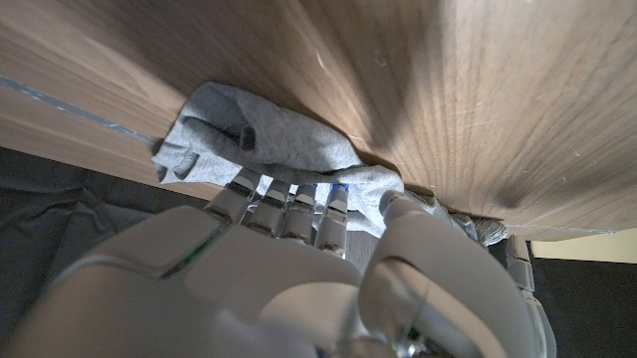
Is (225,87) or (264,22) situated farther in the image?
(225,87)

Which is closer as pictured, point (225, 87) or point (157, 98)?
point (225, 87)

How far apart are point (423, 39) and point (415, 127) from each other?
64 millimetres

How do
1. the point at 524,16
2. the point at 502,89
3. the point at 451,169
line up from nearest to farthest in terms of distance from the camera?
the point at 524,16 → the point at 502,89 → the point at 451,169

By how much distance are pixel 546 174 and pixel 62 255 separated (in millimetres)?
597

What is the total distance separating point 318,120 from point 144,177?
0.35 m

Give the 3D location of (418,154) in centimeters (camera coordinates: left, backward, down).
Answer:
(-8.4, -17.8, -2.2)

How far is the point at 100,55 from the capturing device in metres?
0.11

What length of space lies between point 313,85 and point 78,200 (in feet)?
1.42

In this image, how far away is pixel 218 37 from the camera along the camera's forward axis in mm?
95

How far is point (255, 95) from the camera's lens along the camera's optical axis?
4.47 inches

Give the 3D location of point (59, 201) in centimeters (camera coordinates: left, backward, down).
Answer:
(37.3, -32.2, 2.3)

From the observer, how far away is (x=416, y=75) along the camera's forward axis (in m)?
0.10

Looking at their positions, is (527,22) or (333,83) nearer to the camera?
(527,22)

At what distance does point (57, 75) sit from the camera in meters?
0.13

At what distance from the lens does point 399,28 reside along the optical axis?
3.31 inches

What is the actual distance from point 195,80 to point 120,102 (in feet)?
0.24

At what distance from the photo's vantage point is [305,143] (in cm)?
12.4

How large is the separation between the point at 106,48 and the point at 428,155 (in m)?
0.21

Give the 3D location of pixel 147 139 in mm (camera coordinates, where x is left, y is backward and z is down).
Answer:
(152, -201, -38)

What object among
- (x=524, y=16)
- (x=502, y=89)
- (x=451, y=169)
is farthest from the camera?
(x=451, y=169)

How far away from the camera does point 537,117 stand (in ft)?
0.41

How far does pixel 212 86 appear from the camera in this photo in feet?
0.39
